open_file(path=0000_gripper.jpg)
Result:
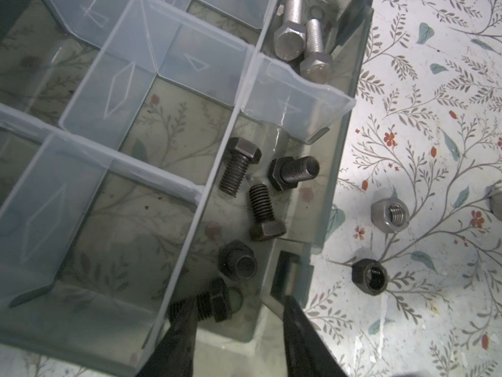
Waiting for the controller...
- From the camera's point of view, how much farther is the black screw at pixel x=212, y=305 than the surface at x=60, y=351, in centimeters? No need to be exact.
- 4 cm
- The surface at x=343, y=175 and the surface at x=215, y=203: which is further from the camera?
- the surface at x=343, y=175
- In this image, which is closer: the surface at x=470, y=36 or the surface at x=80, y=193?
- the surface at x=80, y=193
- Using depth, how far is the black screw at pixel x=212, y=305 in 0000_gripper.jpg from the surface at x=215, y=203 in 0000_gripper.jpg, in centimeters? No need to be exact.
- 6 cm
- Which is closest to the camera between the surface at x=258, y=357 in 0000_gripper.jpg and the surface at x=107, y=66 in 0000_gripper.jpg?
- the surface at x=107, y=66 in 0000_gripper.jpg
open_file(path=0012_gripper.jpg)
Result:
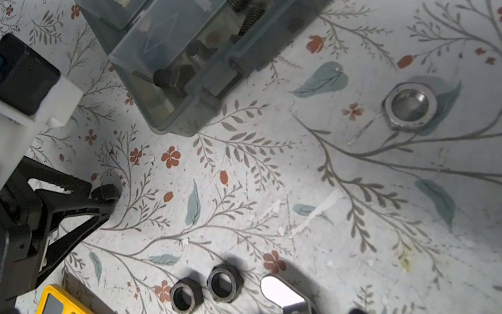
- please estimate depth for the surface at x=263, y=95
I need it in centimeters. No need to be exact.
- 23 cm
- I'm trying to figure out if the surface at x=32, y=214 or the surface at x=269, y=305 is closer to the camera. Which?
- the surface at x=32, y=214
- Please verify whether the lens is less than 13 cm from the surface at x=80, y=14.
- no
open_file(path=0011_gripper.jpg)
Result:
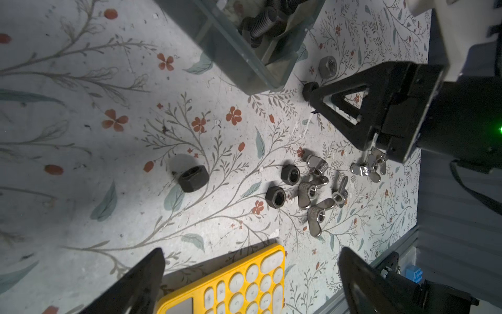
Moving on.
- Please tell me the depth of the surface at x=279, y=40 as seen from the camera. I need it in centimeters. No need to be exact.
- 18 cm
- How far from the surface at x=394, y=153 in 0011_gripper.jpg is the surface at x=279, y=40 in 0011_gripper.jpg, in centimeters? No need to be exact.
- 14 cm
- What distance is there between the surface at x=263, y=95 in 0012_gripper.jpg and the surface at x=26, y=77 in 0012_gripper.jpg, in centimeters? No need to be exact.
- 15 cm
